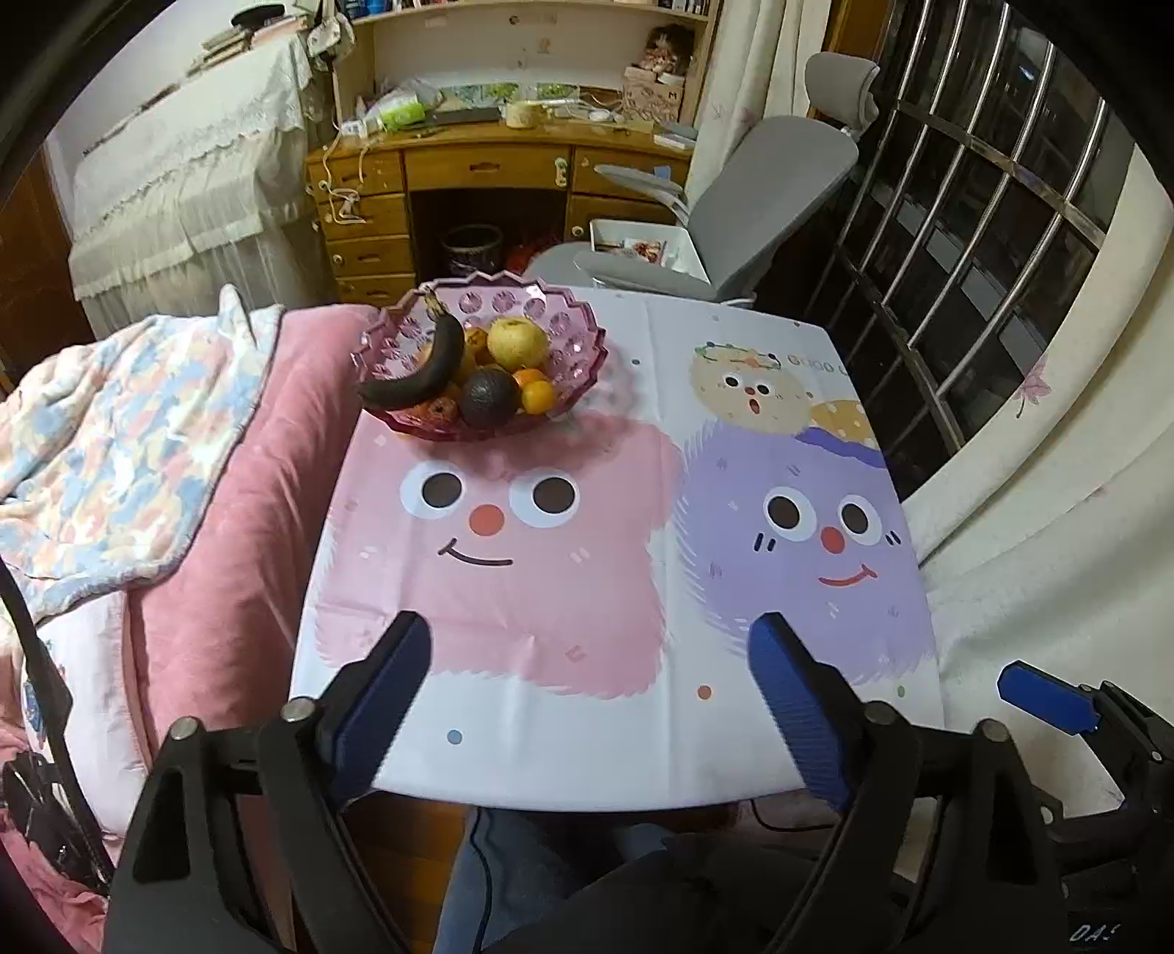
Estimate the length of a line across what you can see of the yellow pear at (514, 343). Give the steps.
Physical size: about 6.8 cm
Edge pixels: (488, 349), (548, 337)
Size in pixels = sqrt((548 - 488)^2 + (349 - 337)^2) = 61 px
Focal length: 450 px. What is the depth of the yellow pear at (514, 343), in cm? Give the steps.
Distance from the camera = focal length * physical size / size in pixels = 450 * 6.8 / 61 = 50.2 cm
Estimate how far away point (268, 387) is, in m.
0.660
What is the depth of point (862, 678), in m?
0.369
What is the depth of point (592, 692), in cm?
35.4
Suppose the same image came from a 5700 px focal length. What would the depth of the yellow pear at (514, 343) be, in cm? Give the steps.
Distance from the camera = focal length * physical size / size in pixels = 5700 * 6.8 / 61 = 635.4 cm
